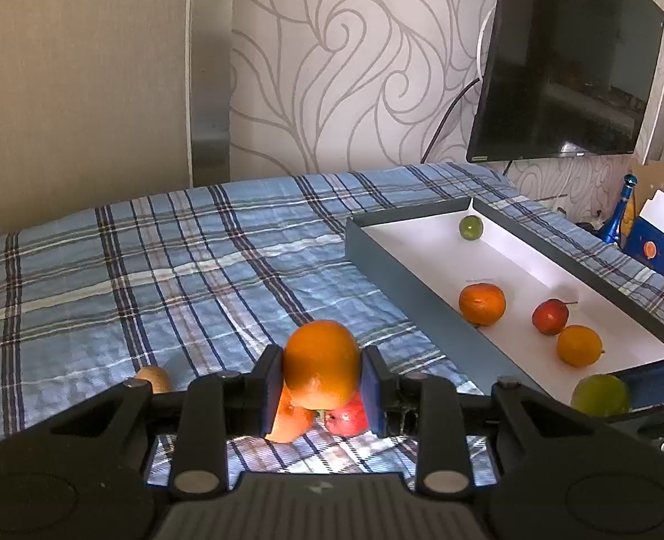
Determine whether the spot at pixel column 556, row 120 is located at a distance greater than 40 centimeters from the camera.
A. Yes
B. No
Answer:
A
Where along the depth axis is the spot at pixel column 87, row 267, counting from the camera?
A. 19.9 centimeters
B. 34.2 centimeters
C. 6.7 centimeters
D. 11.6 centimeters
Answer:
B
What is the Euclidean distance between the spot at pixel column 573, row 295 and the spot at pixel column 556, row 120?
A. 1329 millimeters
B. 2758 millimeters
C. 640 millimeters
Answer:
C
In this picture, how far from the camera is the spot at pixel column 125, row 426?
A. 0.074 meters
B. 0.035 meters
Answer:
A
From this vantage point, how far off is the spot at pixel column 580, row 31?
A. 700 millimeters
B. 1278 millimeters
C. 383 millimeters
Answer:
A
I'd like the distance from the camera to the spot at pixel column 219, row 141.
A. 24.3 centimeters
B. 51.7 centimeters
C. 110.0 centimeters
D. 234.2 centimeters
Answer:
B
